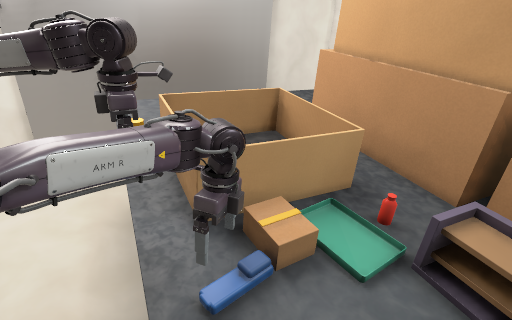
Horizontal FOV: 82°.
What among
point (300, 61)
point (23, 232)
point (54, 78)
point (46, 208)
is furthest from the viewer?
point (300, 61)

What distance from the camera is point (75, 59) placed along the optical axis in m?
0.51

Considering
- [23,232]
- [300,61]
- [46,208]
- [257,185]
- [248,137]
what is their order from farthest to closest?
[300,61]
[46,208]
[23,232]
[248,137]
[257,185]

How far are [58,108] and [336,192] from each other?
7.817 feet

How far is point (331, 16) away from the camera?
3.19 meters

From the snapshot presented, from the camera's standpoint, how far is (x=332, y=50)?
4.790 feet

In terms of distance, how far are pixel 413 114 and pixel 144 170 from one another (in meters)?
1.00

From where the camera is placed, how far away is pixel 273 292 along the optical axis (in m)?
0.64

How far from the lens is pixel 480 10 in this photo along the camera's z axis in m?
0.86

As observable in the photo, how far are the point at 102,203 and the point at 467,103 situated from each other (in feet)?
7.05

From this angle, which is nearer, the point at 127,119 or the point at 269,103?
the point at 127,119

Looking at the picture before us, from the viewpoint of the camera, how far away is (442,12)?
3.143 feet

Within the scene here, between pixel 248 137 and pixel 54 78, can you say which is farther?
pixel 54 78

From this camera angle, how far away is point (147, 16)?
238.2 cm

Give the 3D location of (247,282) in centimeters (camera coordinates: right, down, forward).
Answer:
(-1.8, 25.9, 62.8)

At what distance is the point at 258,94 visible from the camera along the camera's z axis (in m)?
1.34

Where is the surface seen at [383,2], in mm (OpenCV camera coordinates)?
(493, -609, 1149)

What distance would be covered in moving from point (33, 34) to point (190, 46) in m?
2.27

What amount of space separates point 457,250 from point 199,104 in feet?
3.28

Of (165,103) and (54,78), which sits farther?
(54,78)

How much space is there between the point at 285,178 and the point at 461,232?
44.8cm

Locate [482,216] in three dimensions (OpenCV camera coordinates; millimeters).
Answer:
(527, 131, 691)

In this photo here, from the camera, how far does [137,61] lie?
8.180 ft
